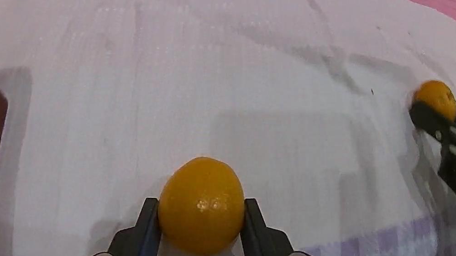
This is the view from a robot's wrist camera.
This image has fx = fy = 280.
[request] The pale checked cloth @ <203, 52> is the goal; which way does the smooth mandarin move relative to the camera: farther or closer?
[reply] farther
[request] Is the smooth mandarin more than 2.8 inches wide from edge to edge? (Y/N)
[reply] N.
[request] To reach the smooth mandarin, which vertical direction in the picture must the pale checked cloth @ <203, 52> travel?
[reply] down
